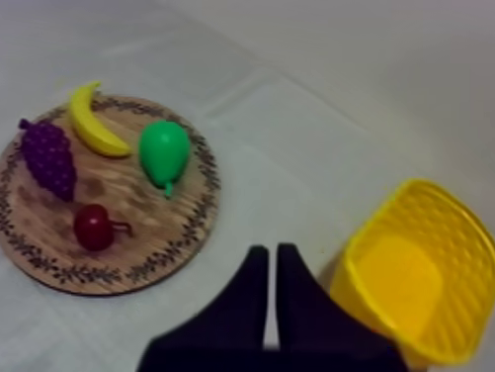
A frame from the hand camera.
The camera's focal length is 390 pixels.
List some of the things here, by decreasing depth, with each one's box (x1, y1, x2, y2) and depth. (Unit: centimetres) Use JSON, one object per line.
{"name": "yellow toy banana", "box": [69, 81, 130, 157], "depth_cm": 44.7}
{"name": "green toy pear", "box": [139, 121, 191, 198], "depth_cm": 43.7}
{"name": "purple toy grapes", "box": [19, 119, 77, 202], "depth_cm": 38.8}
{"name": "red toy cherry", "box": [73, 204, 132, 251], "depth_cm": 36.7}

